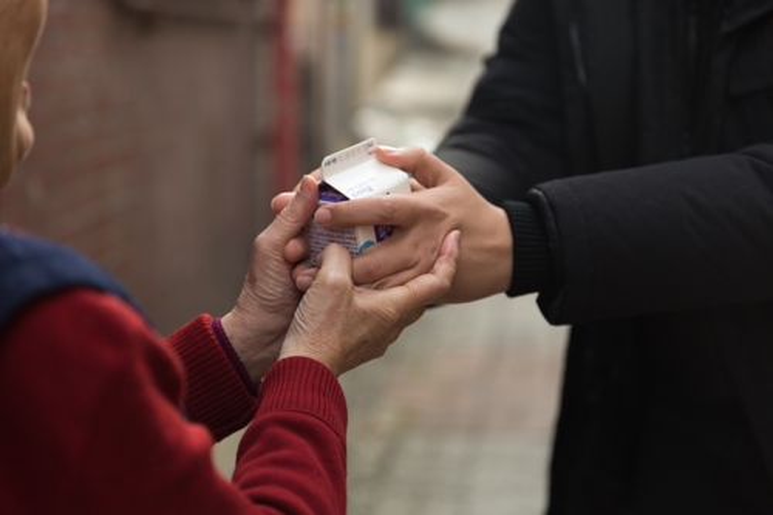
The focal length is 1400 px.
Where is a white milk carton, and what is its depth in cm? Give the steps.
Pixel: (353, 186)
Opposite edges: (316, 262), (374, 138)
Span in the image = √((374 - 316)² + (262 - 138)²) = 137 px
True span ≈ 9.5 cm
Depth = focal length × true span / span in the image = 1400 × 9.5 / 137 = 97.1 cm
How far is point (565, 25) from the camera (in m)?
1.057
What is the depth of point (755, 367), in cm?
98.0
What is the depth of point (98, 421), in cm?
69.4
